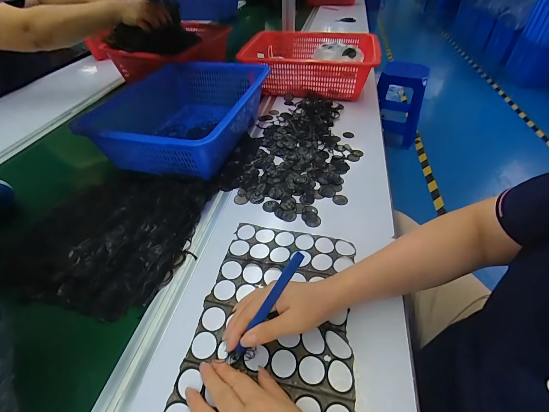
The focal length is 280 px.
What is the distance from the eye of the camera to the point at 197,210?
504 mm

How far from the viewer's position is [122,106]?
0.714 metres

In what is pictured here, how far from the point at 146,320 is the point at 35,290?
0.589 feet

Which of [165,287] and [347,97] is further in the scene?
[347,97]

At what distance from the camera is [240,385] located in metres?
0.289

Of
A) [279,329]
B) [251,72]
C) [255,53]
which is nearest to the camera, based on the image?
[279,329]

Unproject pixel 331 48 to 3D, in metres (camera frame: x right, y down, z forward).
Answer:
(0.179, -0.496, 0.882)

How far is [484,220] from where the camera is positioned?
33.9cm

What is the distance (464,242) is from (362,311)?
0.491 ft

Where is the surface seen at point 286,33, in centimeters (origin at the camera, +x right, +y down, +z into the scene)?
(4.1, -56.9, 92.8)

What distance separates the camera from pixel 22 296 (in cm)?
40.3

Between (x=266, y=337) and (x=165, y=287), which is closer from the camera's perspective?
(x=266, y=337)

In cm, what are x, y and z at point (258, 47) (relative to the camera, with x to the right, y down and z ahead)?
(-5.1, -50.7, 90.0)

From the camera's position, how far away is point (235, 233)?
1.548 ft

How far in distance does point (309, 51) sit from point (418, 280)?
900 mm

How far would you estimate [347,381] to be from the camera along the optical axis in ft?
1.040

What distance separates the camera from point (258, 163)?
0.609 meters

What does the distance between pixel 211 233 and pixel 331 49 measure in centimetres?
73.9

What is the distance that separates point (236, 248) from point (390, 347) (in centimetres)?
24.9

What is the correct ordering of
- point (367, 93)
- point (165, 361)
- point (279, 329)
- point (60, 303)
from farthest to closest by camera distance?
point (367, 93) → point (60, 303) → point (165, 361) → point (279, 329)

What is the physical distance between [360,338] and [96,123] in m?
0.714

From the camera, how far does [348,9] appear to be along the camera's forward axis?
1.961 metres

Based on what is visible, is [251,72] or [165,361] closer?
[165,361]
